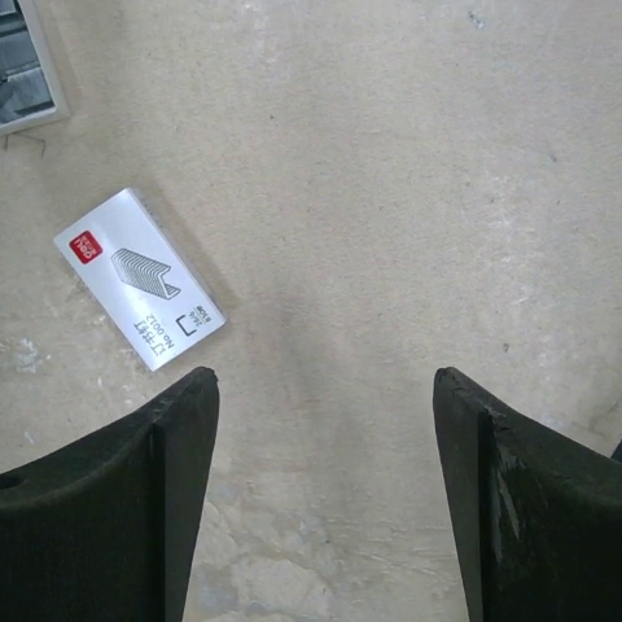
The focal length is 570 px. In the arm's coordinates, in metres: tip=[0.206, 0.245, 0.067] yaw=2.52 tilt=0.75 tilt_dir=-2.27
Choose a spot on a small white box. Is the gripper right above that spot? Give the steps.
Small white box: pixel (136, 275)
Spot straight below the gripper: (316, 337)
Error right in the image ≈ -0.060 m
Error up in the image ≈ 0.025 m
Image right, in the arm's axes = (cos(yaw), sin(yaw)) = (cos(2.52), sin(2.52)) = (-0.813, 0.582)
Image up, in the arm's axes = (-sin(yaw), cos(yaw)) = (-0.582, -0.813)
Move = error right · image right + error up · image up = -0.060 · (-0.813, 0.582) + 0.025 · (-0.582, -0.813) = (0.034, -0.055) m
Goal = tip + move = (0.206, 0.245) + (0.034, -0.055) = (0.240, 0.190) m
Distance to move = √(0.034² + (-0.055)²) = 0.065 m
Lined up (within 0.02 m)? 0.065 ≥ 0.02, so no
